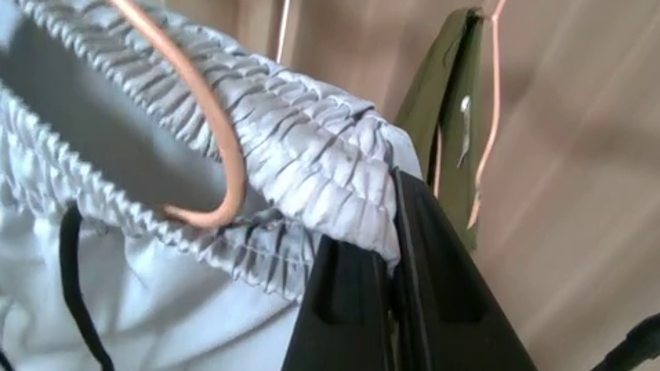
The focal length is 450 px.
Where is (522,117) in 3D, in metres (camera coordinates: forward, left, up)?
(0.645, -0.280, 0.098)

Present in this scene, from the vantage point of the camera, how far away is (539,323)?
933 millimetres

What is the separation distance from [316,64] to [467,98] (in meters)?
0.373

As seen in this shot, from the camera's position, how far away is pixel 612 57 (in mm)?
554

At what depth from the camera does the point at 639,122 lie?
59.4cm

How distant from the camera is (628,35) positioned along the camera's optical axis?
0.532 metres

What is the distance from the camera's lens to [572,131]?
2.082 feet

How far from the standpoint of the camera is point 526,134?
25.97 inches

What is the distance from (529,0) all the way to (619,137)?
0.240 m

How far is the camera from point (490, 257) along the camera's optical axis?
33.43 inches

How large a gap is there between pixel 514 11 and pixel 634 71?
172mm

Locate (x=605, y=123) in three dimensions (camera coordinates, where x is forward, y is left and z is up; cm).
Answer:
(61.2, -38.5, 8.7)

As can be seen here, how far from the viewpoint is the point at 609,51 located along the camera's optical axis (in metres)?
0.552

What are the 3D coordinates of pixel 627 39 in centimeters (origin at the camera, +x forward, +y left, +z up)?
(53.6, -36.3, 17.9)

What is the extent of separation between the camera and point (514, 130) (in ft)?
2.174

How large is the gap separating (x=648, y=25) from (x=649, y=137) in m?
0.162

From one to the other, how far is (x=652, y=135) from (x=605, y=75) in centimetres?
12.0
